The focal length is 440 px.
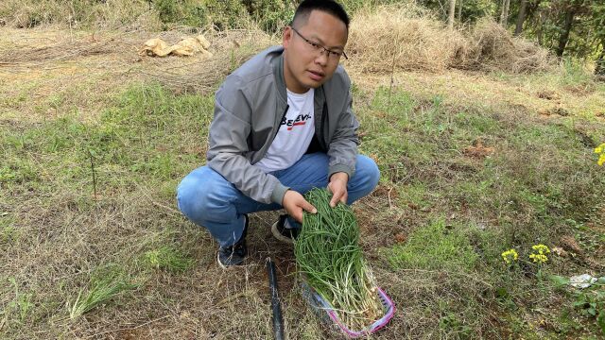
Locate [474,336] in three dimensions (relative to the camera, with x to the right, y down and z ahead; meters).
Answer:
(0.72, 0.70, 1.85)

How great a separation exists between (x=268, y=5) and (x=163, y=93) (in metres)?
4.88

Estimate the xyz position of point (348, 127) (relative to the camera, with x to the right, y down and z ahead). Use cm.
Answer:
(23, -21, 224)

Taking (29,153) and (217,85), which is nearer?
(29,153)

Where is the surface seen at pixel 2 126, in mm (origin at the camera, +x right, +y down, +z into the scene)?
(-2352, -344, 3438)

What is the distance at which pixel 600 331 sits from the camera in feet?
6.26

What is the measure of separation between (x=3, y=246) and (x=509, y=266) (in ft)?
8.33

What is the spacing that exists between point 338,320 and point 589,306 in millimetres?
1220

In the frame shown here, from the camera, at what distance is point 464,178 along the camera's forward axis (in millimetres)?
3150

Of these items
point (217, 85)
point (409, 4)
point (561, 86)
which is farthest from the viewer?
point (409, 4)

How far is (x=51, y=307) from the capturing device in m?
1.85

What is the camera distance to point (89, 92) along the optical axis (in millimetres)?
4219

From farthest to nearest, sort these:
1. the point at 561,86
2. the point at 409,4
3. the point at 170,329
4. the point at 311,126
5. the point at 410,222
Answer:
the point at 409,4, the point at 561,86, the point at 410,222, the point at 311,126, the point at 170,329

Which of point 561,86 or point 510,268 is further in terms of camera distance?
point 561,86

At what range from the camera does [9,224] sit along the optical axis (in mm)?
2350

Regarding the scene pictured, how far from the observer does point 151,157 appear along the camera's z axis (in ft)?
10.4

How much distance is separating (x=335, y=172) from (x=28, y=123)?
110 inches

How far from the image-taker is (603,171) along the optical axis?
327cm

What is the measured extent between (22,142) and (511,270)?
330 cm

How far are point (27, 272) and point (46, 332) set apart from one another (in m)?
0.44

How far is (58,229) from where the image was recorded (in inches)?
91.8

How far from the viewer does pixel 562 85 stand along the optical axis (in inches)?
229
